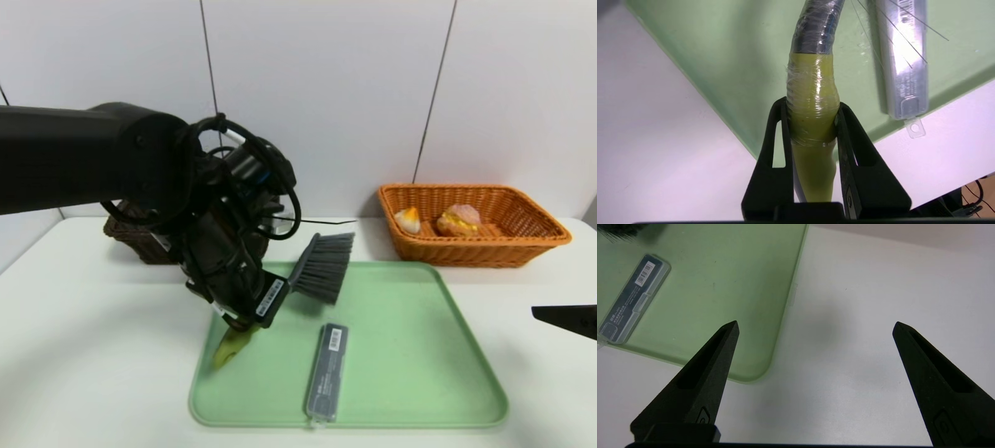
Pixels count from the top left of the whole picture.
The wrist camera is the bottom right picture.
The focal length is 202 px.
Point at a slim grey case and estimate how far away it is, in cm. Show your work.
Pixel: (633, 300)
Opposite edges: (608, 341), (659, 258)
Span in the image = √((659 - 608)² + (341 - 258)²) = 97 px
Real span ≈ 12.7 cm
Distance from the camera = focal length × real span / span in the image = 202 × 12.7 / 97 = 26.4 cm
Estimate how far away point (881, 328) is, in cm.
25.4
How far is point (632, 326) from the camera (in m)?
0.266
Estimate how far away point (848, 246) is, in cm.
26.9
